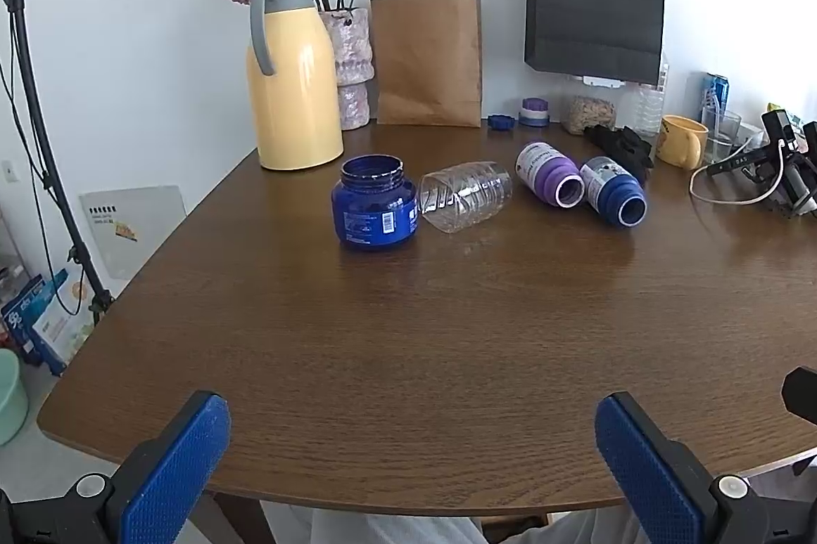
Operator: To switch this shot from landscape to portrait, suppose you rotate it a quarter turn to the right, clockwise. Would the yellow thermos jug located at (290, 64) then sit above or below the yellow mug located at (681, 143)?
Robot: above
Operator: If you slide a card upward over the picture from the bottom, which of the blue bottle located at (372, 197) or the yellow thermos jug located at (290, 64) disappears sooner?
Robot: the blue bottle
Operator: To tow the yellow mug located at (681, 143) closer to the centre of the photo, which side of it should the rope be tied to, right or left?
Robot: left
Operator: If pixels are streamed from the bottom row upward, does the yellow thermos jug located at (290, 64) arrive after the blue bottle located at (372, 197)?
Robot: yes
